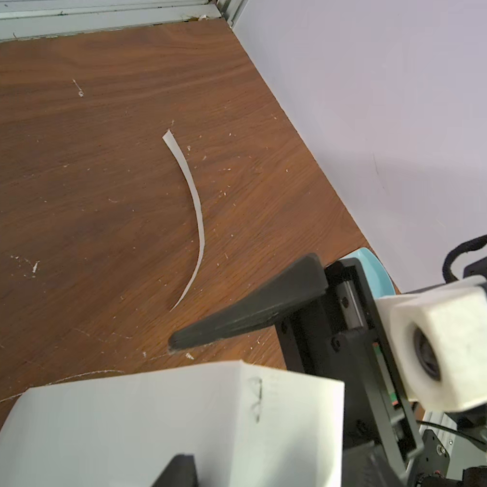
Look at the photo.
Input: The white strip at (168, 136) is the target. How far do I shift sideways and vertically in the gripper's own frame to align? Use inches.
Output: 6 in to the left, then 2 in up
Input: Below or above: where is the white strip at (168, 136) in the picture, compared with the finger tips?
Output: above
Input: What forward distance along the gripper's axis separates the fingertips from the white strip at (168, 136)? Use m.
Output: 0.38 m
